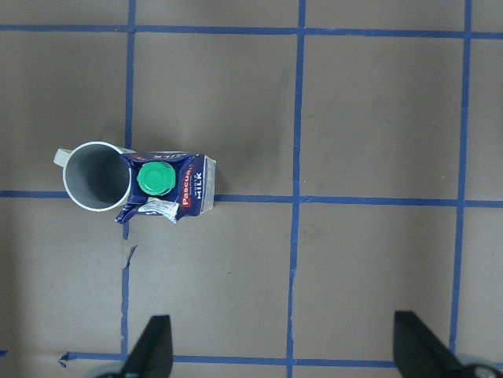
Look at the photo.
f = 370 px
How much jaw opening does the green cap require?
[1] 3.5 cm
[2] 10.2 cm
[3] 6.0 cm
1
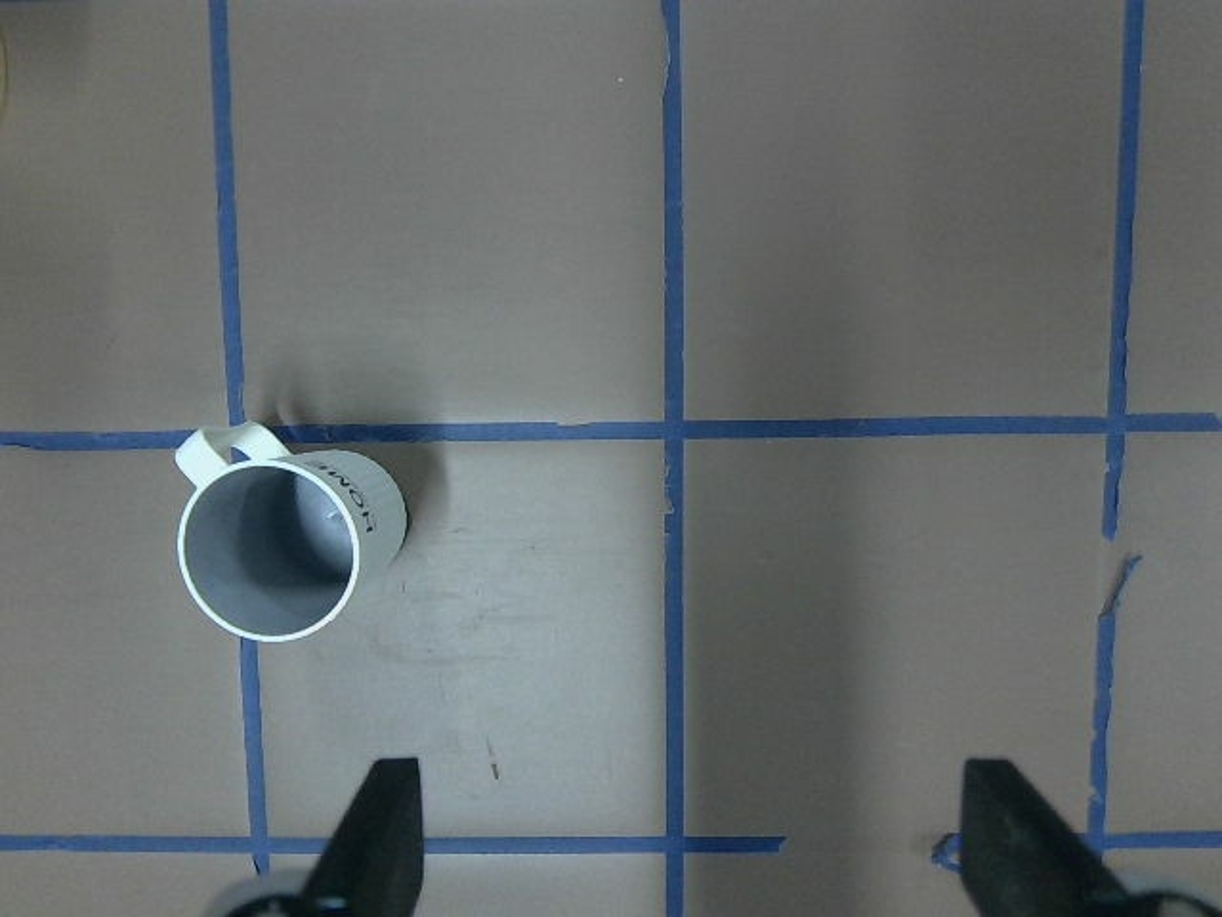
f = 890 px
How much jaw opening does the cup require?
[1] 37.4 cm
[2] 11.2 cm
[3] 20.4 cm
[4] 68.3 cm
2
